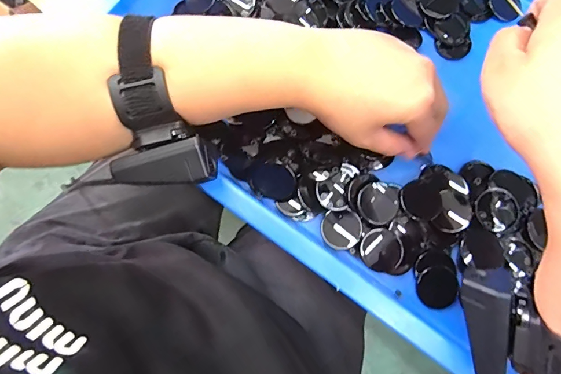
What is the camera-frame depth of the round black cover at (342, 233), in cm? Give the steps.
Opposite edges: (320, 231), (363, 231)
True span across the line of sight ≈ 3.9 cm
Span in the image = 363 − 320 = 43 px
Focal length ≈ 390 px
Distance from the camera = focal length × true span ÷ span in the image = 390 × 3.9 ÷ 43 = 35.4 cm
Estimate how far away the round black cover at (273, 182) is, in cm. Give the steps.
Opposite edges: (249, 182), (296, 182)
True span across the line of sight ≈ 4.4 cm
Span in the image = 296 − 249 = 47 px
Distance from the camera = focal length × true span ÷ span in the image = 390 × 4.4 ÷ 47 = 36.5 cm
